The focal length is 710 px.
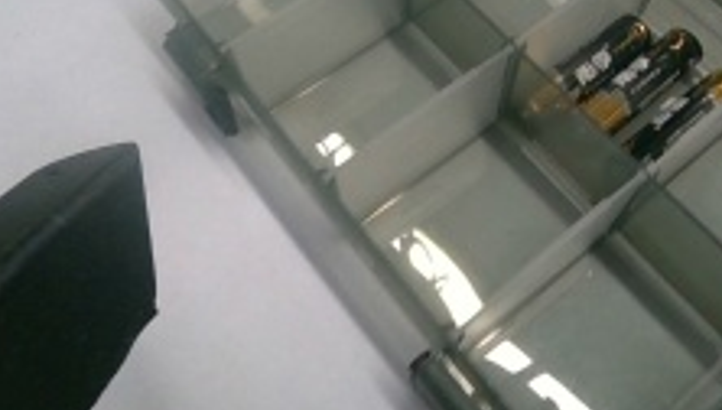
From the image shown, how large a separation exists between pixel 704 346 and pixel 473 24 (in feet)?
0.360

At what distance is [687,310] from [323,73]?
0.431 ft

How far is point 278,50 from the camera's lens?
0.673 feet

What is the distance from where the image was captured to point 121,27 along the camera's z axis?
0.808ft

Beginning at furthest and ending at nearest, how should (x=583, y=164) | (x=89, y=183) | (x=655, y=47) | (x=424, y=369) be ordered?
(x=655, y=47) → (x=583, y=164) → (x=424, y=369) → (x=89, y=183)

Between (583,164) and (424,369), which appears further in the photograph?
(583,164)

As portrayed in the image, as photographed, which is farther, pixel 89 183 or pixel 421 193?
pixel 421 193

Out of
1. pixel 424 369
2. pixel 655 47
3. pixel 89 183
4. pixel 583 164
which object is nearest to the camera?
pixel 89 183

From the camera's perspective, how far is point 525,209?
210 mm

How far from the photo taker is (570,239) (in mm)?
165

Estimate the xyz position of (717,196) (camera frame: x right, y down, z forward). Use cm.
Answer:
(10.7, -0.2, 20.6)

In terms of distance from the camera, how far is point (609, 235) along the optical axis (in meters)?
0.203

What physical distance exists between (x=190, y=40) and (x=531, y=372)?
13.0 centimetres

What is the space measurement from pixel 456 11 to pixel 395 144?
4.8 centimetres

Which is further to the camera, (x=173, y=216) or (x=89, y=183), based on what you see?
(x=173, y=216)

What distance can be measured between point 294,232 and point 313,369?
1.58 inches

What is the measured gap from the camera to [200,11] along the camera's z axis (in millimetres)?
242

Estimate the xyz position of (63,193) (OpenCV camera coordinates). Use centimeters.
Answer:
(-3.2, -0.1, 7.9)

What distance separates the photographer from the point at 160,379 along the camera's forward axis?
20.2 cm

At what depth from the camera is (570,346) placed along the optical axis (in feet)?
0.638

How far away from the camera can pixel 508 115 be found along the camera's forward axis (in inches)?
8.50

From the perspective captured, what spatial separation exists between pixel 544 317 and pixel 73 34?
182 mm

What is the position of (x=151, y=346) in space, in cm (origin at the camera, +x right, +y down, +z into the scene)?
(-5.8, 3.9, 20.5)
